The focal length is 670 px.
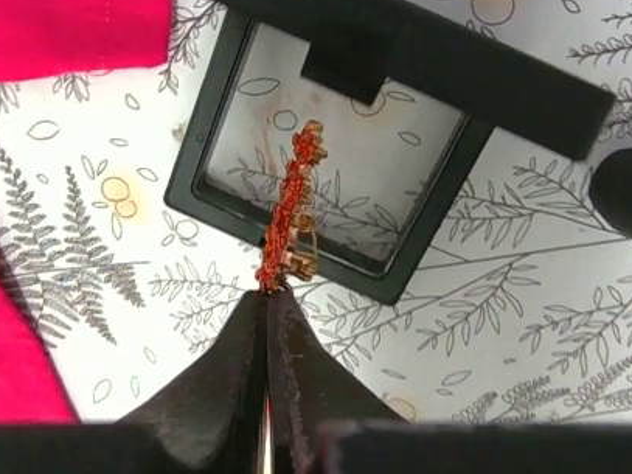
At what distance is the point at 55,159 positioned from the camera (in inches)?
7.62

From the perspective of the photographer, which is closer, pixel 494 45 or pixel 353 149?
pixel 494 45

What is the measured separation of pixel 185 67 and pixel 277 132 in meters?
0.030

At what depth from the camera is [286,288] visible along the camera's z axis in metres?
0.142

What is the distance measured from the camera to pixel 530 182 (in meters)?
0.175

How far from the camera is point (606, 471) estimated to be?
3.3cm

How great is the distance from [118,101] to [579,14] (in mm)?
119

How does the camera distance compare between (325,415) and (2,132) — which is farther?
(2,132)

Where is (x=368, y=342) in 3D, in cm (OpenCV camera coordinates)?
(1.5, 3.1, 20.2)

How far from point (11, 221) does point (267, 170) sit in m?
0.087

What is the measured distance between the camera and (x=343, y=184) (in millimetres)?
180

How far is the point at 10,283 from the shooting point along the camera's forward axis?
215 millimetres

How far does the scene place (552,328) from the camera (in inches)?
7.50

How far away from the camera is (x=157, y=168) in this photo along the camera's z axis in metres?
0.190

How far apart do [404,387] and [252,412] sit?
131mm

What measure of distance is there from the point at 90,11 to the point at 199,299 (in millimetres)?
88

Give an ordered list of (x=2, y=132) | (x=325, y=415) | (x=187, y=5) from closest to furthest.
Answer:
(x=325, y=415), (x=187, y=5), (x=2, y=132)

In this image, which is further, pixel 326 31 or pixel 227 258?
pixel 227 258

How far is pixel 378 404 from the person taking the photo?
0.275 ft

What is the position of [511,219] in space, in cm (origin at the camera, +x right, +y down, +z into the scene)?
(5.1, -0.5, 17.9)

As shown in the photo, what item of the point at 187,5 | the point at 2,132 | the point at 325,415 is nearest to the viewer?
the point at 325,415

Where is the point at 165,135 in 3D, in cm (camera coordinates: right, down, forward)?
(-4.2, -2.8, 18.5)

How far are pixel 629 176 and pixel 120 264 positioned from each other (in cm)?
14.2
